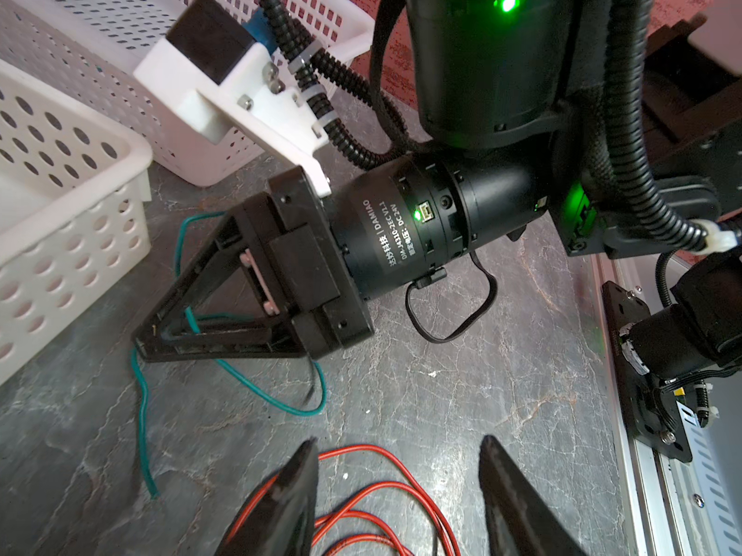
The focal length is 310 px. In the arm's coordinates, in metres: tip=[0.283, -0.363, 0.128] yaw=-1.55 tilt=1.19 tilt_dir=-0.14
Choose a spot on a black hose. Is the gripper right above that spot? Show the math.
Black hose: pixel (673, 230)
Going straight down, the gripper lands at: (323, 499)
Error right in the picture: about 0.075 m
Error up in the picture: about 0.057 m
Picture right, in the arm's axes = (cos(yaw), sin(yaw)) = (cos(-1.55), sin(-1.55)) = (0.021, -1.000)
Picture up, in the arm's axes = (-sin(yaw), cos(yaw)) = (1.000, 0.021)
Move = error right * picture right + error up * picture up = 0.075 * (0.021, -1.000) + 0.057 * (1.000, 0.021) = (0.059, -0.074) m
New position = tip + move = (0.283, -0.363) + (0.059, -0.074) = (0.342, -0.437) m
Length of the move = sqrt(0.059^2 + (-0.074)^2) = 0.095 m
Lined up (within 0.02 m)? 0.095 >= 0.02, so no
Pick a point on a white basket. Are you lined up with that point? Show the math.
White basket: pixel (51, 165)
Going straight down, the gripper lands at: (323, 499)
Error right in the picture: about -0.194 m
Error up in the picture: about 0.146 m
Picture right, in the arm's axes = (cos(yaw), sin(yaw)) = (cos(-1.55), sin(-1.55)) = (0.021, -1.000)
Picture up, in the arm's axes = (-sin(yaw), cos(yaw)) = (1.000, 0.021)
Move = error right * picture right + error up * picture up = -0.194 * (0.021, -1.000) + 0.146 * (1.000, 0.021) = (0.142, 0.197) m
New position = tip + move = (0.283, -0.363) + (0.142, 0.197) = (0.425, -0.166) m
Length of the move = sqrt(0.142^2 + 0.197^2) = 0.243 m
Lined up (within 0.02 m)? 0.243 >= 0.02, so no
